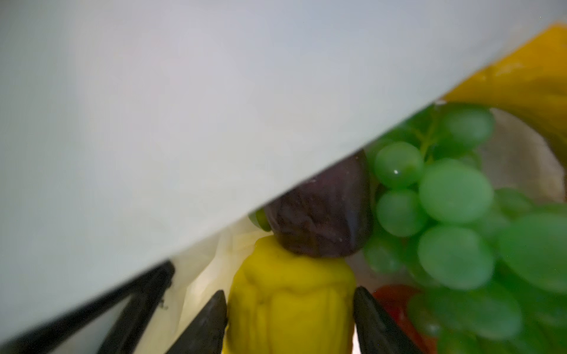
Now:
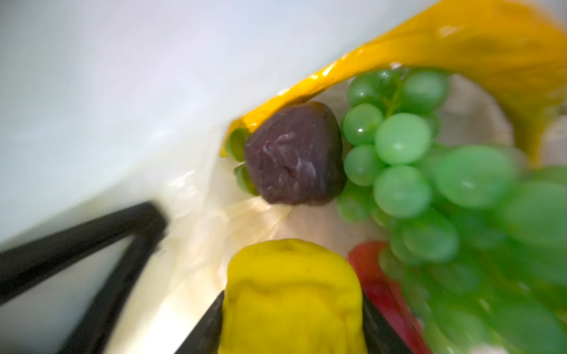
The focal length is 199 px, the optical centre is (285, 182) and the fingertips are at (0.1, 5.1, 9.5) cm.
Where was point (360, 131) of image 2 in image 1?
[396, 173]
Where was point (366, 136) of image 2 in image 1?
[403, 179]
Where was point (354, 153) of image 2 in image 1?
[389, 198]
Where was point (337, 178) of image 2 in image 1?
[367, 225]
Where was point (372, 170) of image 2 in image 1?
[411, 221]
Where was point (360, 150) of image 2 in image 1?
[397, 196]
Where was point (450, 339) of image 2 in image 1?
out of view
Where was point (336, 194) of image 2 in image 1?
[364, 242]
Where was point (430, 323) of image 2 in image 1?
out of view
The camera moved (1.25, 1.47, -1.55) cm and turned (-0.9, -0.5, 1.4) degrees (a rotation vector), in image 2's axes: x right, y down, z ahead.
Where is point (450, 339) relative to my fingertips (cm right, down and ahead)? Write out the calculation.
In image 1: out of view, so can't triangulate
Depth ≈ 8.5 cm
Right of the camera ≈ 7.1 cm
Down from the camera ≈ 6.2 cm
Offset = (right, down, depth) - fingertips = (7.1, 6.2, 8.5) - (0.1, 5.1, 9.5) = (7.0, 1.1, -1.0) cm
Between the fingers? no
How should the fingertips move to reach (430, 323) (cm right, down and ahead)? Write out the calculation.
In image 1: out of view, so can't triangulate
Depth ≈ 9.3 cm
Right of the camera ≈ 6.8 cm
Down from the camera ≈ 6.1 cm
Offset = (right, down, depth) - fingertips = (6.8, 6.1, 9.3) - (0.1, 5.1, 9.5) = (6.7, 1.0, -0.2) cm
Between the fingers? no
